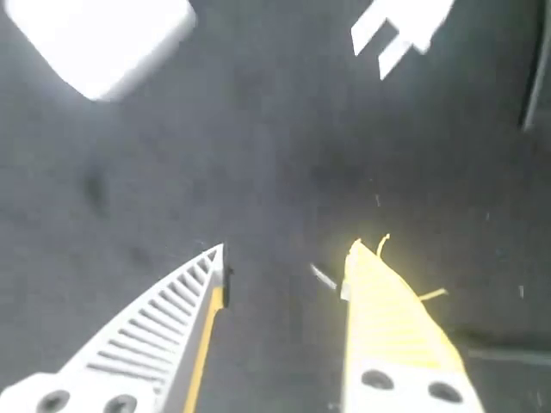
depth of the surface at <329, 299> = 172 millimeters.
the surface at <254, 302> distance from viewpoint = 176 millimeters.
the surface at <61, 291> vs the surface at <356, 188> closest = The surface at <356, 188>.
camera-to-surface at <345, 238> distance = 165 millimeters.
